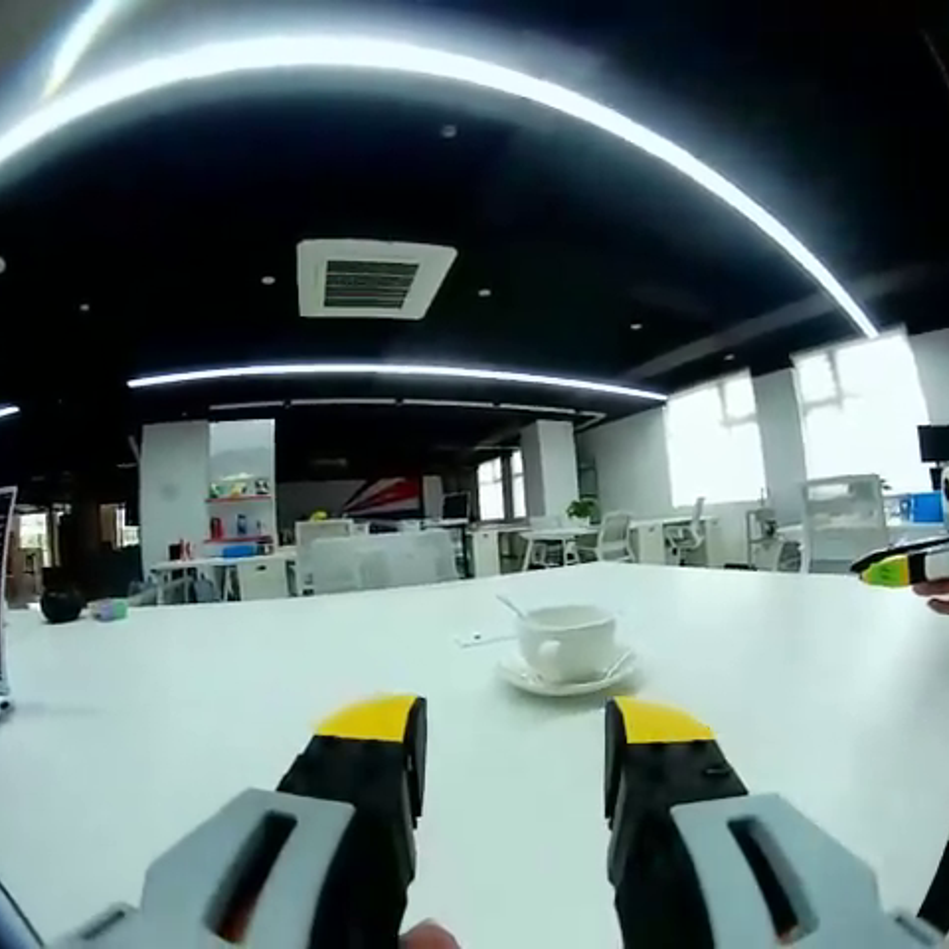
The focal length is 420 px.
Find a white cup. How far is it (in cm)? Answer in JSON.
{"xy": [566, 641], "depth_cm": 35.2}
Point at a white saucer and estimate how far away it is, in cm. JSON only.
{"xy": [515, 671], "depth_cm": 38.8}
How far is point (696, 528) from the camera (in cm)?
432.6
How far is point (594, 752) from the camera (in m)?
0.263
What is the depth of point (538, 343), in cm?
383.0
